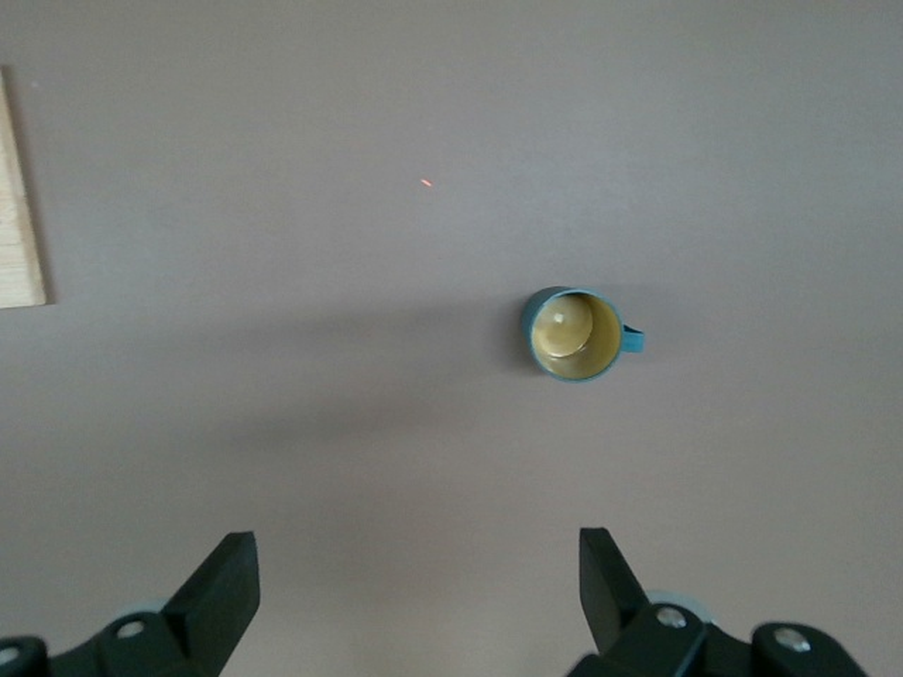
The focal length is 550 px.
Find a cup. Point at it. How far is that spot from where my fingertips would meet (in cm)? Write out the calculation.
Where the fingertips would meet: at (419, 539), depth ≈ 16.4 cm
Cup: at (574, 332), depth ≈ 56.3 cm
Ahead = object depth - fingertip depth = 56.3 - 16.4 = 39.9 cm
Right of the fingertips ≈ 13.4 cm
Down from the fingertips ≈ -6.9 cm
Distance = √(ahead² + right² + down²) = √(39.9² + 13.4² + (-6.9)²) = 42.7 cm
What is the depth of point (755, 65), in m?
0.519
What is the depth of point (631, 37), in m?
0.518
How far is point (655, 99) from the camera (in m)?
0.527
